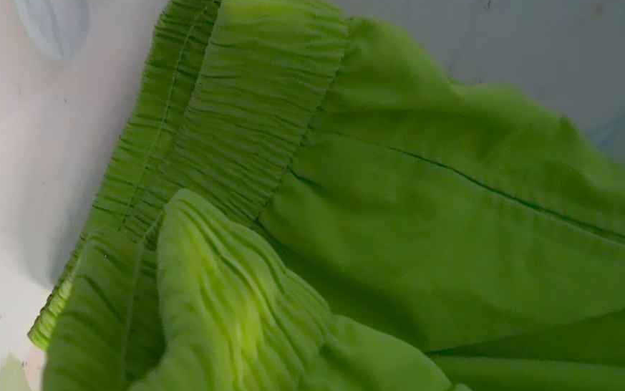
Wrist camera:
1. Hey, which is nearer the camera, the spot at (18, 8) or the spot at (48, 269)?
the spot at (18, 8)
2. The spot at (585, 116) closer than 40 cm to the lens? (yes/no)
yes
3. Depth reading at the spot at (170, 80)? Measure in centimetres.
~20.1 cm
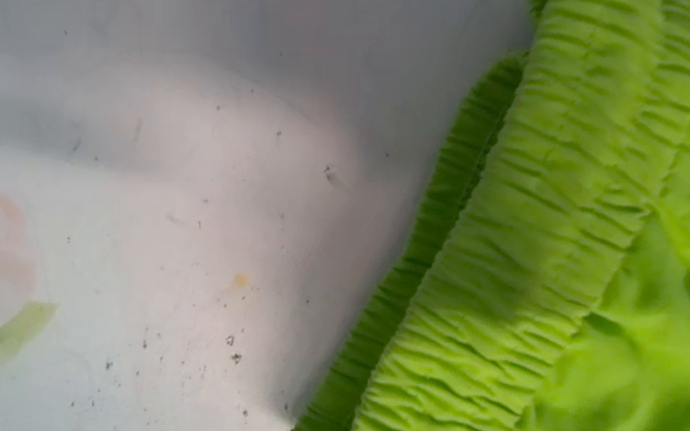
4. Hey, which is nearer the camera, the spot at (675, 50) or the spot at (140, 342)?
the spot at (675, 50)
5. The spot at (335, 176) closer than 28 cm to the lens? (yes/no)
yes
6. Depth reading at the spot at (164, 301)? Measure in centimetres.
~16.6 cm
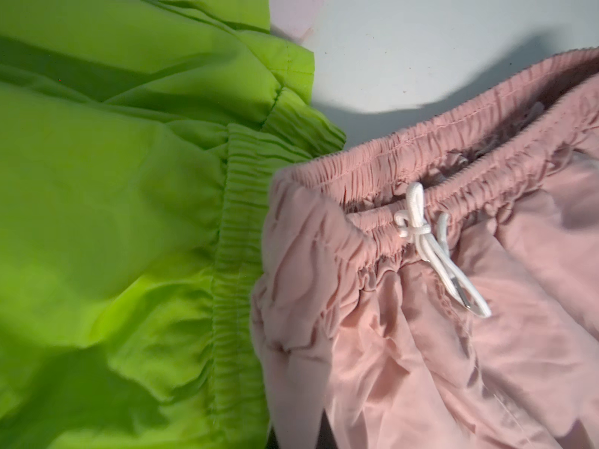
7. Hey, which is nearer the camera, the spot at (553, 168) or the spot at (125, 66)?
the spot at (125, 66)
8. The spot at (234, 328) closer than 7 cm to the lens? (yes/no)
no
9. Depth reading at the spot at (385, 178)? Measure in centimetres.
~15.1 cm
